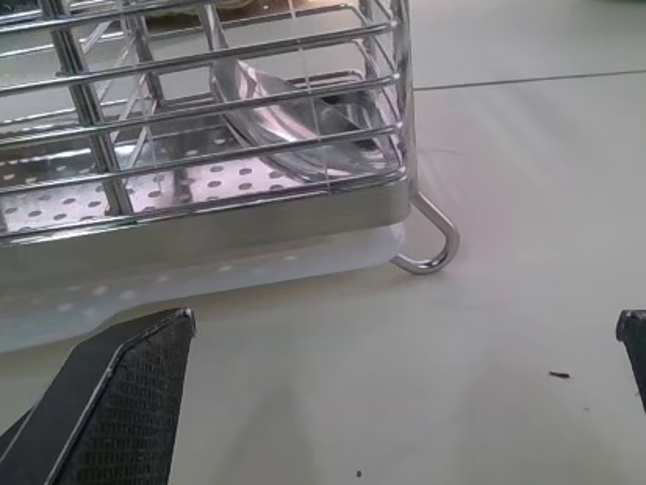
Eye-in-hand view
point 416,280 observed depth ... 14.7 cm
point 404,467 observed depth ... 10.6 cm
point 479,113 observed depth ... 22.8 cm
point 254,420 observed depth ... 11.8 cm
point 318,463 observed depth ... 10.8 cm
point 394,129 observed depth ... 13.9 cm
